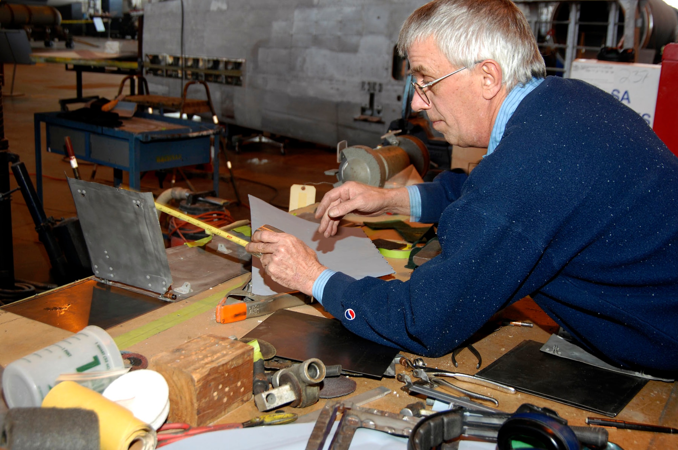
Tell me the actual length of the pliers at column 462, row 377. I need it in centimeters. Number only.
22
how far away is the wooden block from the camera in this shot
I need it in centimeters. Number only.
135
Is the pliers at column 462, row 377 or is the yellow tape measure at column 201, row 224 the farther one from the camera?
yellow tape measure
